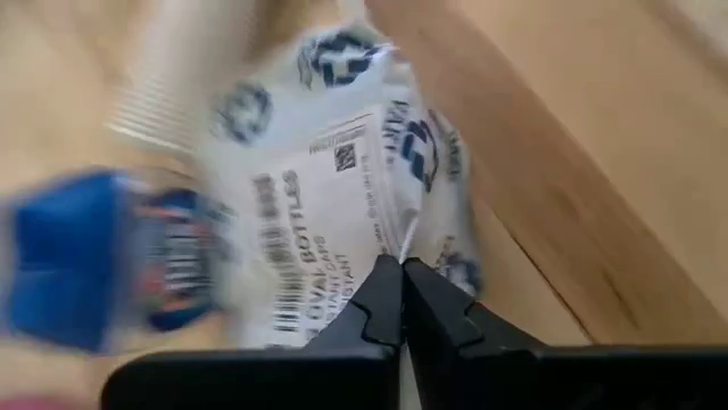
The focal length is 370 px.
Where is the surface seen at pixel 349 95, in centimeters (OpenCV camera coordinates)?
(-0.6, -3.8, 12.3)

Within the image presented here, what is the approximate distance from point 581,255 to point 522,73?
84 mm

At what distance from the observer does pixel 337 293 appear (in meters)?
0.13

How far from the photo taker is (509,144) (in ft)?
0.54

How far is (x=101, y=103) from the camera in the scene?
0.25 m

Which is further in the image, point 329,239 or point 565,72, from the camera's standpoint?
point 565,72

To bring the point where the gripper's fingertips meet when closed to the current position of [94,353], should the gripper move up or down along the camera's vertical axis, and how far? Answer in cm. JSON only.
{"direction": "down", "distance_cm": 3.4}

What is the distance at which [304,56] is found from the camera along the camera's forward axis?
0.446 ft

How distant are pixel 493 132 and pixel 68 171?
276 millimetres

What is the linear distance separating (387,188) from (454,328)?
0.185ft

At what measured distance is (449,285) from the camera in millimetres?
83

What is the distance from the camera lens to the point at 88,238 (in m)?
0.13

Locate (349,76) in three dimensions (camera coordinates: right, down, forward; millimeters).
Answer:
(-6, -44, 124)

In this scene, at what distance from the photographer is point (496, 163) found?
16.6cm

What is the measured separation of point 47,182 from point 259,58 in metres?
0.19

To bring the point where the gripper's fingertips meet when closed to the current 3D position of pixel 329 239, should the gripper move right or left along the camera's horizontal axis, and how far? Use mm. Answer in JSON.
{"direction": "left", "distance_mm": 24}

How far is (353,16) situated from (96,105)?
18.8cm

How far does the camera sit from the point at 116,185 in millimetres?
134

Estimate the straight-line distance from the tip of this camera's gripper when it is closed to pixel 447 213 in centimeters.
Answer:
2.9

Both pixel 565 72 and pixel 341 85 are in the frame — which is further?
pixel 565 72

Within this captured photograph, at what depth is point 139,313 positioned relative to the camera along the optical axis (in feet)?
0.46

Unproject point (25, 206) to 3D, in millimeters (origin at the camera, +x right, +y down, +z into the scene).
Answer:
(-116, -1, 123)

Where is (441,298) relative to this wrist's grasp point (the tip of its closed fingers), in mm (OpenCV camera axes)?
(4, 0, -34)

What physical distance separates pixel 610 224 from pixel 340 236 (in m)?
0.11
